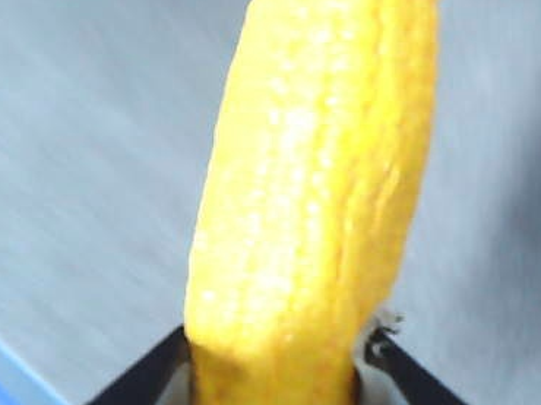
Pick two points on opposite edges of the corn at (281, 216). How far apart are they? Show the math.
Actual size ≈ 3.7 cm
Endpoints: (201, 199), (405, 243)
Size in the image = sqrt((405 - 201)^2 + (243 - 199)^2) = 209 px
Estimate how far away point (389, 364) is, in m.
0.111
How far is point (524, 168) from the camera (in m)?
0.268
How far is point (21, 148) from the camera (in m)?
0.336
